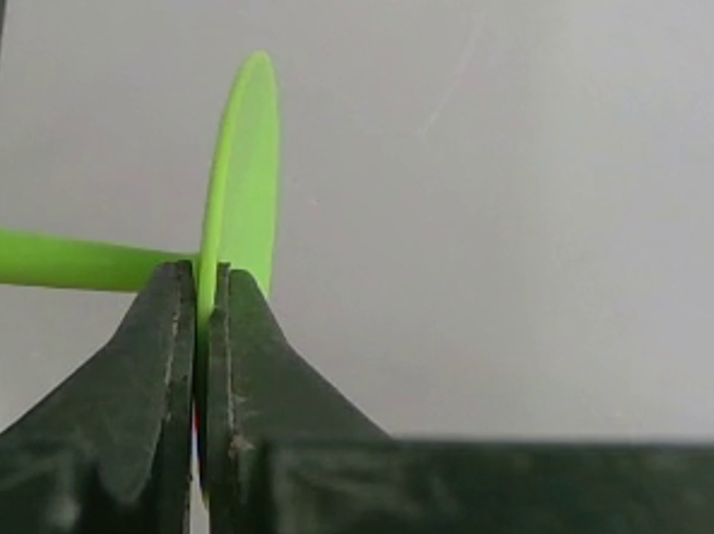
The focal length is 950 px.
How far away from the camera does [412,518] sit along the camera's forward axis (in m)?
0.034

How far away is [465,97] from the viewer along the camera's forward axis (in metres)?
0.559

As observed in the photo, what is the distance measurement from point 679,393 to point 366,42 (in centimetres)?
26.4

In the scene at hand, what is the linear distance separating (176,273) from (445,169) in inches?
17.17

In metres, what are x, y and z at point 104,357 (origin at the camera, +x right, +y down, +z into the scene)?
(-0.028, 0.010, 0.103)

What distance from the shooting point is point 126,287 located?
15.2 cm

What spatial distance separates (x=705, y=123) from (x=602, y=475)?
510mm

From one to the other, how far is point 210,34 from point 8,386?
0.310 metres

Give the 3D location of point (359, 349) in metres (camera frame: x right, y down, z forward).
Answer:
(0.000, 0.049, 0.587)

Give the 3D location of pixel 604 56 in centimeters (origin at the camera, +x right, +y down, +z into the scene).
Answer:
(13.3, -11.5, 52.9)

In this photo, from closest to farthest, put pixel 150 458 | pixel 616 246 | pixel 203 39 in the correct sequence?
pixel 150 458
pixel 616 246
pixel 203 39

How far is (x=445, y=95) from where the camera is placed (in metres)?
0.564

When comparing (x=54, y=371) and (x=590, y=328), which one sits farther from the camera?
(x=54, y=371)

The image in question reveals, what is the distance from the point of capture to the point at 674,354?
0.516 meters

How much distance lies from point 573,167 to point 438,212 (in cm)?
8.0

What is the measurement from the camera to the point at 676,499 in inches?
1.42

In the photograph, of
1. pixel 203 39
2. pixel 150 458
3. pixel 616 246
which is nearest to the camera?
pixel 150 458

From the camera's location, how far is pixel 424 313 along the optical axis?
570 mm

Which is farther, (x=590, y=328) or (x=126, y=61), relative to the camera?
(x=126, y=61)

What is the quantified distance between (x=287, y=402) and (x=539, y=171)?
467mm

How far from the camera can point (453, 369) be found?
1.846 feet

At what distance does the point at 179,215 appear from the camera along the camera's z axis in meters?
0.639

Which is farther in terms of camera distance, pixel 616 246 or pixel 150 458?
pixel 616 246
